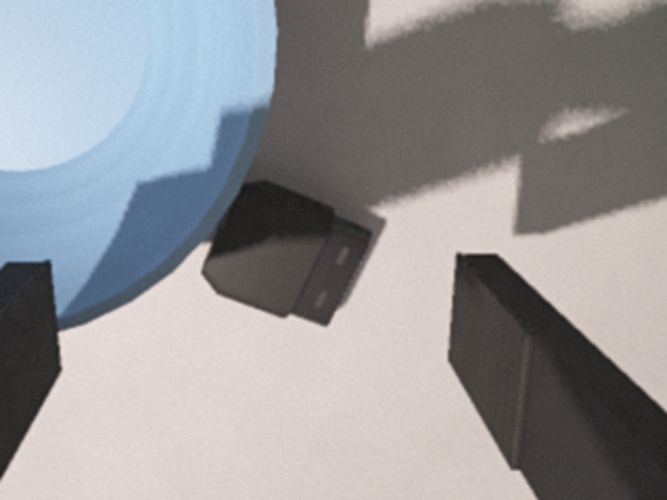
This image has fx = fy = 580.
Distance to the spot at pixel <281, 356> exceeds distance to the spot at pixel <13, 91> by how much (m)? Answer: 0.043 metres.
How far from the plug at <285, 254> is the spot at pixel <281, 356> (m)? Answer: 0.038 metres.
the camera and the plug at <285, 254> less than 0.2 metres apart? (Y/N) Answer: Y.
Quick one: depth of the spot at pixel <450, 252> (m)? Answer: 0.163 metres.
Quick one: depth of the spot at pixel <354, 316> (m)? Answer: 0.167 metres.
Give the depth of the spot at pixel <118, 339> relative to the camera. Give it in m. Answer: 0.159 metres.
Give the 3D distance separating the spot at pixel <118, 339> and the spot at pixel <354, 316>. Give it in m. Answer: 0.066 metres.
